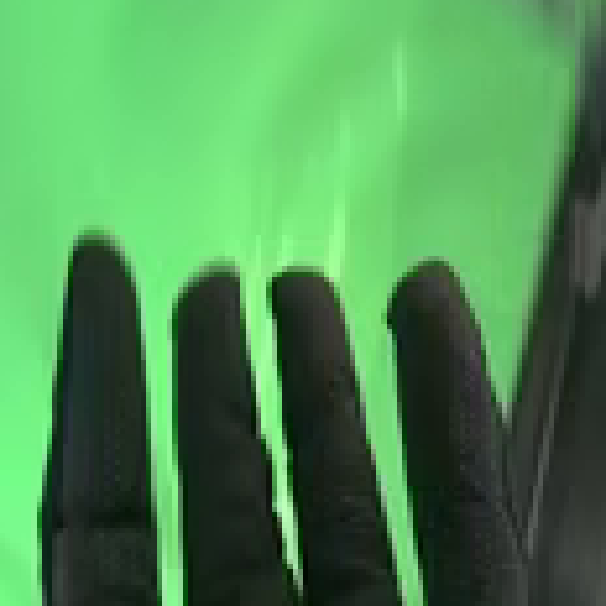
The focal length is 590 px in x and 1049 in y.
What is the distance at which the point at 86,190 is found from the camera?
1.08 metres

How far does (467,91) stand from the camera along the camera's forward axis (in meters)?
1.24

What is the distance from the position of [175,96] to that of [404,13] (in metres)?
0.47

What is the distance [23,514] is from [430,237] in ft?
2.82

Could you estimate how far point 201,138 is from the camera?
109.5cm

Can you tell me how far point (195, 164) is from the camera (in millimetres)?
1093

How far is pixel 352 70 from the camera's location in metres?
1.17

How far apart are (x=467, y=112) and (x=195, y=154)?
556 mm

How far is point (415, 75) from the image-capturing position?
3.956ft

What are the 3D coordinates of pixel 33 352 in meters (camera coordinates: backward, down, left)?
(-1.122, 0.054, 0.501)

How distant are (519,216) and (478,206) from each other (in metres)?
0.10

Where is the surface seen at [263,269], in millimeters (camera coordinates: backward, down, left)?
(-1108, -33, 71)

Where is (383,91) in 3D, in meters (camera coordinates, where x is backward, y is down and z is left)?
(-1.185, -0.233, -0.161)

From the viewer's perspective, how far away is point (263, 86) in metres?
1.12

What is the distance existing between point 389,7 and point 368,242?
0.27 meters

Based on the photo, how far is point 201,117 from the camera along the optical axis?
1.10 metres

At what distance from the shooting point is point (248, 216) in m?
1.11
